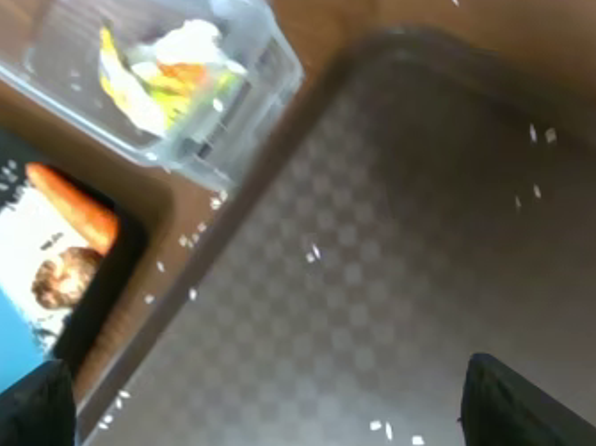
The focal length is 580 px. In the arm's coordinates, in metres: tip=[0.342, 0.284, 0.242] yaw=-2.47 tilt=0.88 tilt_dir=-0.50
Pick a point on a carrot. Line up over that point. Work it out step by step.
Carrot: at (89, 217)
Going straight down, the gripper lands at: (464, 413)
Offset right in the image ≈ -0.241 m
Offset up in the image ≈ 0.130 m
Image right, in the arm's axes = (cos(yaw), sin(yaw)) = (cos(-2.47), sin(-2.47)) = (-0.783, -0.622)
Image up, in the arm's axes = (-sin(yaw), cos(yaw)) = (0.622, -0.783)
Move = offset right × image right + offset up × image up = -0.241 × (-0.783, -0.622) + 0.130 × (0.622, -0.783) = (0.270, 0.048) m
New position = tip + move = (0.342, 0.284) + (0.270, 0.048) = (0.612, 0.332) m
Distance to move = √(0.270² + 0.048²) = 0.274 m
Lined up already (within 0.02 m)? 0.274 ≥ 0.02, so no
